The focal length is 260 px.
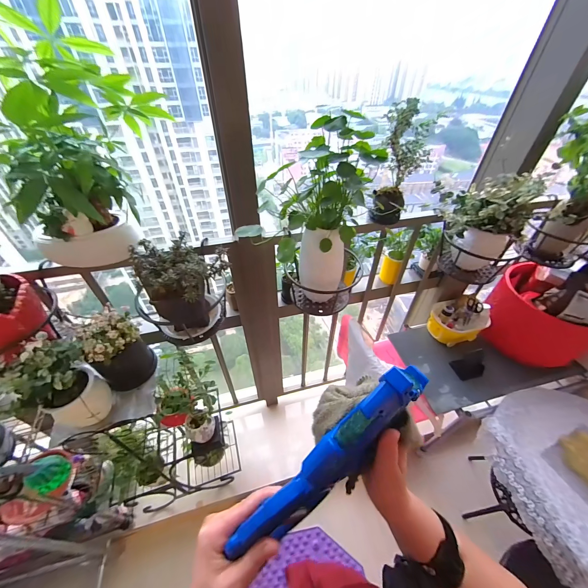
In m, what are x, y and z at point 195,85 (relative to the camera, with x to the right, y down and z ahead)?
(-0.214, -0.452, 0.560)

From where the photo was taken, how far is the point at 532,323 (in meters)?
1.02

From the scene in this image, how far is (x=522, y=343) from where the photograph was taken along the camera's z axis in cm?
109.5

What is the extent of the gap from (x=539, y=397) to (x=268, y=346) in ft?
3.56

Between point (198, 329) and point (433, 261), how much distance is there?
35.94 inches

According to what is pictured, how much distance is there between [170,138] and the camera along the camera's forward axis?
1.899ft

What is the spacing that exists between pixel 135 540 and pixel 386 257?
1597 mm

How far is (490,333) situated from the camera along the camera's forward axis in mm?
1169

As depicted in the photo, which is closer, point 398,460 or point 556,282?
point 398,460

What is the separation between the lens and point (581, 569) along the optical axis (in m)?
0.67

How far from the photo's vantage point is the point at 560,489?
0.78m

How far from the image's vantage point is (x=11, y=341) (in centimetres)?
54.1

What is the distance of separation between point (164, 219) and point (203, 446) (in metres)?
0.77

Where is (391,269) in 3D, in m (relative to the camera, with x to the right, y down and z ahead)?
(0.407, -0.104, 1.080)

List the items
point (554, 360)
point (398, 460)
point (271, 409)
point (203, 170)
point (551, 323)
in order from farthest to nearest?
point (271, 409), point (554, 360), point (551, 323), point (203, 170), point (398, 460)

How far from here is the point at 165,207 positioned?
0.63 m

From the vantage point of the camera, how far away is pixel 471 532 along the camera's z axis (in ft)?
3.77

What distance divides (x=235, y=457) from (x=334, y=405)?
1.18 metres

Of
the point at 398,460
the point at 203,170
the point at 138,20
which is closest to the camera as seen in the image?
the point at 398,460

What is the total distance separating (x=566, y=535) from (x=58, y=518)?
5.701 ft

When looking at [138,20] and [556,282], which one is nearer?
[138,20]

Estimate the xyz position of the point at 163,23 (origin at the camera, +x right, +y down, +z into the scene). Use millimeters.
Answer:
(-243, -504, 481)

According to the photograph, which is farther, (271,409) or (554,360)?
(271,409)
